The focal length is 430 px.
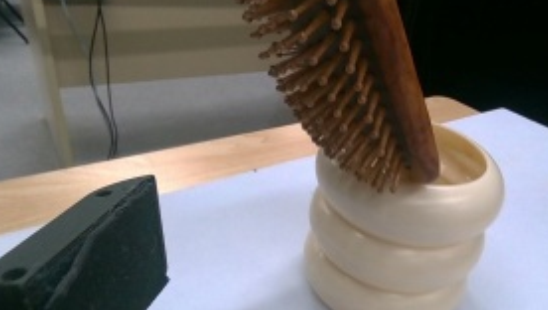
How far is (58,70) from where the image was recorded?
1385 millimetres

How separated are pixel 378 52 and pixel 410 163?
59mm

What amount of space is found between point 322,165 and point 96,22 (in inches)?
52.18

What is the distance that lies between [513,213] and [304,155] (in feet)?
0.67

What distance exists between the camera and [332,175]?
0.22 metres

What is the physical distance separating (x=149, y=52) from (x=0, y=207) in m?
1.19

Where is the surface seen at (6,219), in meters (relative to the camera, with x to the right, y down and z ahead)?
(-0.192, 0.048, 0.336)

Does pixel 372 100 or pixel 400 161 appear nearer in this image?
pixel 372 100

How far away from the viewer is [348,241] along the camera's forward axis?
8.67 inches

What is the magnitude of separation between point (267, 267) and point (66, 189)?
19.1 cm

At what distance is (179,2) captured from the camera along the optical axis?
1453 mm

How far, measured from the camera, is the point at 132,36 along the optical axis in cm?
142.7

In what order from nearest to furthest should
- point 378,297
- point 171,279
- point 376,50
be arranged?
point 376,50, point 378,297, point 171,279

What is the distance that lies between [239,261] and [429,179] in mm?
151

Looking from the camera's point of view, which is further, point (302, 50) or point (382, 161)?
point (382, 161)

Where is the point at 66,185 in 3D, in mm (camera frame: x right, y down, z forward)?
(-169, 26, 379)

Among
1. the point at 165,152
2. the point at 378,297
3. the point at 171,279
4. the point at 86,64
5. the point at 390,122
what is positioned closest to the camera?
the point at 390,122

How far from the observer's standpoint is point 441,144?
24.8cm

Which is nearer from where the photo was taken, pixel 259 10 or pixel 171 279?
pixel 259 10

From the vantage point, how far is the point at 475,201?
7.86 inches

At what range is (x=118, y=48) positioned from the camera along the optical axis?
1423mm

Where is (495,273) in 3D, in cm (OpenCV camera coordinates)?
(15.8, 8.4, 28.6)

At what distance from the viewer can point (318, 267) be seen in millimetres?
249
